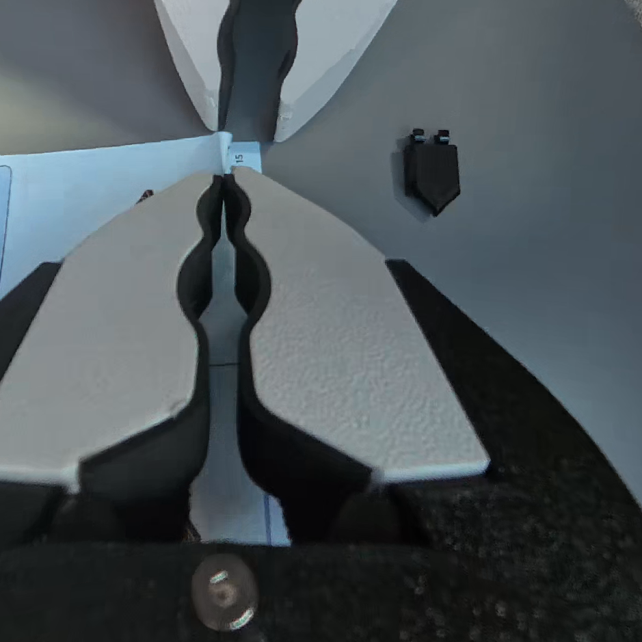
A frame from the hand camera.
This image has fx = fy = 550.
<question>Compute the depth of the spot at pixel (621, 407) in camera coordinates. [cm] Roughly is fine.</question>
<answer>18 cm</answer>
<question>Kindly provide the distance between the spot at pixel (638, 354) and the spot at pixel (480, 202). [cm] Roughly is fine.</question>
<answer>6 cm</answer>
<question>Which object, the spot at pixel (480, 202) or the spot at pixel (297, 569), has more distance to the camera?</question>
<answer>the spot at pixel (480, 202)</answer>
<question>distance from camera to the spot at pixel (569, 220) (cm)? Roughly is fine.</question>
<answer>19 cm</answer>
